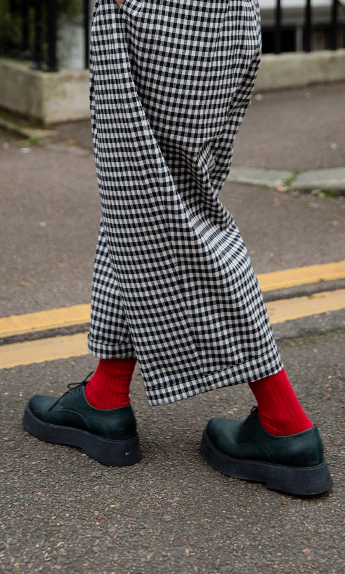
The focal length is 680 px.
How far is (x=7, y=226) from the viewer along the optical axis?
4.10 metres

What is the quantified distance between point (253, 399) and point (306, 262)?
1.41 metres

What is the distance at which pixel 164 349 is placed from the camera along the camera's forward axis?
1768 mm

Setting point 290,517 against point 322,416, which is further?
point 322,416

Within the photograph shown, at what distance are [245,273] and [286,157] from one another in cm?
404

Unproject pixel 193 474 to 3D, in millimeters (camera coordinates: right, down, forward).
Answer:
(58, 525, 1911)

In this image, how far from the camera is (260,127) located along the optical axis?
6.62 m

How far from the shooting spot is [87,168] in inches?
213

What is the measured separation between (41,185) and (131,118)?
344cm

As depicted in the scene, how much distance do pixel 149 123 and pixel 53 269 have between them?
193cm

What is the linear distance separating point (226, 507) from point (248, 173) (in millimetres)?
3821

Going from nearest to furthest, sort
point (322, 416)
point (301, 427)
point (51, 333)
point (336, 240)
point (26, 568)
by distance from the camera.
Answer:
point (26, 568) < point (301, 427) < point (322, 416) < point (51, 333) < point (336, 240)

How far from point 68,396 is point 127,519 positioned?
1.54ft

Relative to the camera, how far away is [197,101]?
1.67m

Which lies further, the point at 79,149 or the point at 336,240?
the point at 79,149

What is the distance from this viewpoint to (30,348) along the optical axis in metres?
2.73

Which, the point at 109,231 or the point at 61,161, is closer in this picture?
the point at 109,231

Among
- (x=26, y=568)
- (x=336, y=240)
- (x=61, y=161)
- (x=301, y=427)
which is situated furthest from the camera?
(x=61, y=161)

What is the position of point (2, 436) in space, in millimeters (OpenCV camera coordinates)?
(-522, 460, 2092)

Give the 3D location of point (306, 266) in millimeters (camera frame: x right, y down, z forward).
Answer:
(699, -107, 3557)

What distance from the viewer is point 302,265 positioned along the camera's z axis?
3.58m

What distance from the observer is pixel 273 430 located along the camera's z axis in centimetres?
183

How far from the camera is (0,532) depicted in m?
1.65
